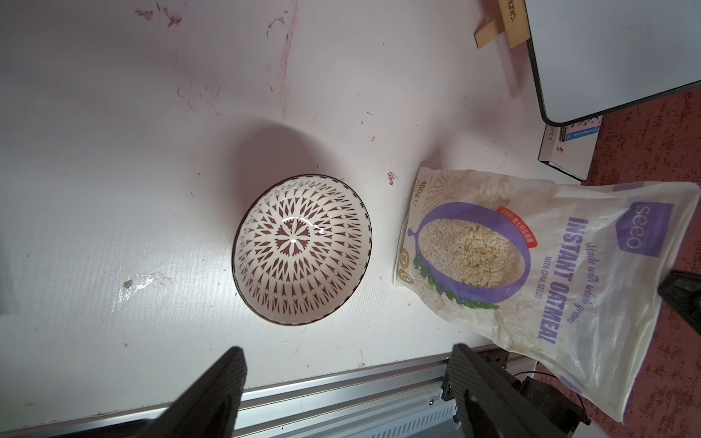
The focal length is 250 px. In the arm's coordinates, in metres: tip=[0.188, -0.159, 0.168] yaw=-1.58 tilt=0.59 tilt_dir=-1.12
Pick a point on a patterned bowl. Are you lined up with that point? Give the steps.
Patterned bowl: at (303, 244)
Going straight down, the gripper lands at: (264, 248)
Error right in the image ~ 0.037 m
Error up in the image ~ -0.005 m
Image right, in the arm's axes = (cos(yaw), sin(yaw)) = (cos(-1.58), sin(-1.58)) = (-0.009, -1.000)
Image up, in the arm's axes = (-sin(yaw), cos(yaw)) = (1.000, -0.009)
Move = error right * image right + error up * image up = 0.037 * (-0.009, -1.000) + (-0.005) * (1.000, -0.009) = (-0.005, -0.037) m
New position = tip + move = (0.188, -0.159) + (-0.005, -0.037) = (0.183, -0.196) m
Length of the move = sqrt((-0.005)**2 + (-0.037)**2) = 0.037 m
Lined up (within 0.02 m)? 0.037 >= 0.02, so no
